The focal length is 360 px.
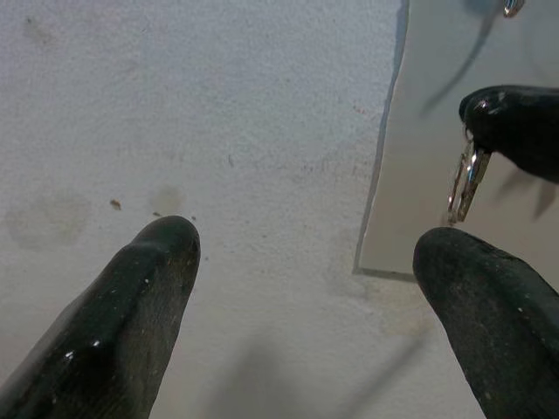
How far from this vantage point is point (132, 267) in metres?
0.07

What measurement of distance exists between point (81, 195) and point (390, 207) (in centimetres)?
22.1

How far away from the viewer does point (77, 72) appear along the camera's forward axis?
229 mm

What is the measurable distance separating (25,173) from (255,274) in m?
0.18

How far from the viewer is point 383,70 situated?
0.21m

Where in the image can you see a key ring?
(464, 182)

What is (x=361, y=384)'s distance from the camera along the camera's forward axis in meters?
0.29

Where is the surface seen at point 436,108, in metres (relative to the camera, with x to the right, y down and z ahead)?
(0.091, -0.060, 0.211)

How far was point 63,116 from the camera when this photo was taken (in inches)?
9.49

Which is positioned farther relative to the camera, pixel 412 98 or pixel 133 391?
pixel 412 98

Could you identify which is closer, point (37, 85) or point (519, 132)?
point (519, 132)

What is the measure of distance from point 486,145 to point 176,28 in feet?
0.60

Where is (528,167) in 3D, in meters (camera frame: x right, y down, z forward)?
(0.095, -0.016, 0.138)

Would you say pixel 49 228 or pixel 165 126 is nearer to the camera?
pixel 165 126

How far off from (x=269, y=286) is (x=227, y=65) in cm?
15.8

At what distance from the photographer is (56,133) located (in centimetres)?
24.6

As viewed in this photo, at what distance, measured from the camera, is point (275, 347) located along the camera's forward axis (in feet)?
0.95

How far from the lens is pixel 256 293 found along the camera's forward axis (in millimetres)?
274
